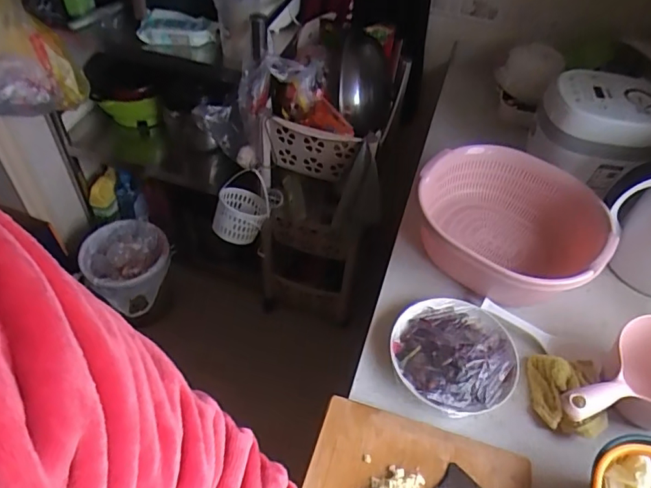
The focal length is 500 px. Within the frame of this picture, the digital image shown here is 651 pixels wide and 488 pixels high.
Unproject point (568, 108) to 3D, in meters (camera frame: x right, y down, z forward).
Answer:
(0.365, -0.204, 0.758)

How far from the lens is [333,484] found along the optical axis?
621mm

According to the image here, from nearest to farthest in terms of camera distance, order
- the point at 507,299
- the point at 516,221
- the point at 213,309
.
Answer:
the point at 507,299, the point at 516,221, the point at 213,309

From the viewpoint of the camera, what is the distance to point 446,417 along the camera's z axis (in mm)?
679

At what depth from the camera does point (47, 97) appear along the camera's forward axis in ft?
3.27

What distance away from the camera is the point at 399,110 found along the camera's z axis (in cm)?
125.6

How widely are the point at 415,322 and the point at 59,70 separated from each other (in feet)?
2.79

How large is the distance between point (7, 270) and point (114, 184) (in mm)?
1283

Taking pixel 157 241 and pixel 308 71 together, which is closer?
pixel 308 71

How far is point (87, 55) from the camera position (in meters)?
1.03

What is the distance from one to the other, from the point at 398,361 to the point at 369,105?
1.739 feet

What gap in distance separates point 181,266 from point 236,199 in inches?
18.46

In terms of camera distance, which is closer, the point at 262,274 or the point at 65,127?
the point at 65,127

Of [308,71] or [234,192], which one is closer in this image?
[308,71]

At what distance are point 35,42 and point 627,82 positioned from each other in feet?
3.40

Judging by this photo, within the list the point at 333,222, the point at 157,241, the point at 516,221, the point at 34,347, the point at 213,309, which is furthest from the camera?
the point at 213,309

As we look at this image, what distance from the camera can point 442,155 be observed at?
80.5cm

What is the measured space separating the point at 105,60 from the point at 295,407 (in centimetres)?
105.8

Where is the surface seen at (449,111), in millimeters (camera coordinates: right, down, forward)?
(269, -288, 1096)

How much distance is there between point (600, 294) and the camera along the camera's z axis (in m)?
0.80

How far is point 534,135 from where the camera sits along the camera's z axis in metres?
0.88

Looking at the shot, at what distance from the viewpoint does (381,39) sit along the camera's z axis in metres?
0.89

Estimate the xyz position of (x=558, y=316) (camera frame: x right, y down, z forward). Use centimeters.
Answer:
(38.0, 11.8, 82.2)
